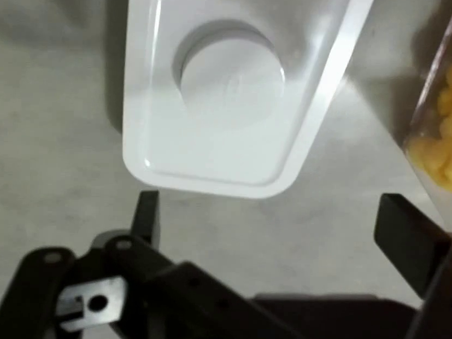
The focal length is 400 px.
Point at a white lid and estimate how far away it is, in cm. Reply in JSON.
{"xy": [223, 147], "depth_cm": 26.5}
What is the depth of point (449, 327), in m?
0.08
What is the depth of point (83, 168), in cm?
28.9
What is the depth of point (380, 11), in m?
0.21
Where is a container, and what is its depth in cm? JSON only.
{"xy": [439, 60], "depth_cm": 22.5}
